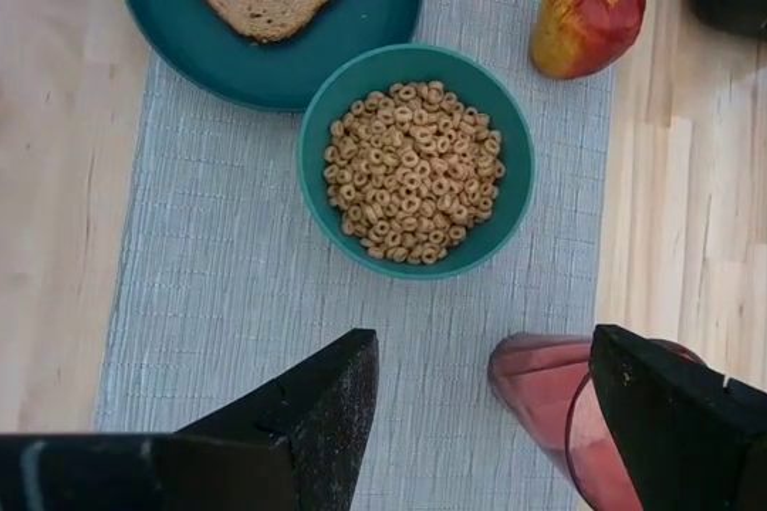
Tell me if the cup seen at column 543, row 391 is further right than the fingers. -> Yes.
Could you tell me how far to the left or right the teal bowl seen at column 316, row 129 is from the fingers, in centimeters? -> left: 9.3
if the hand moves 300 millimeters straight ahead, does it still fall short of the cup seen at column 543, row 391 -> No.
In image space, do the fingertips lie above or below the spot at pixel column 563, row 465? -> Above.
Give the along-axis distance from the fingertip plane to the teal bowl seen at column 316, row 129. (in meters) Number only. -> 0.210
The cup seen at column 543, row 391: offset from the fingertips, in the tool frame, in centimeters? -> right: 4.1 / down: 9.4 / forward: 10.7
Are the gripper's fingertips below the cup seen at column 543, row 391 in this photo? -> No.
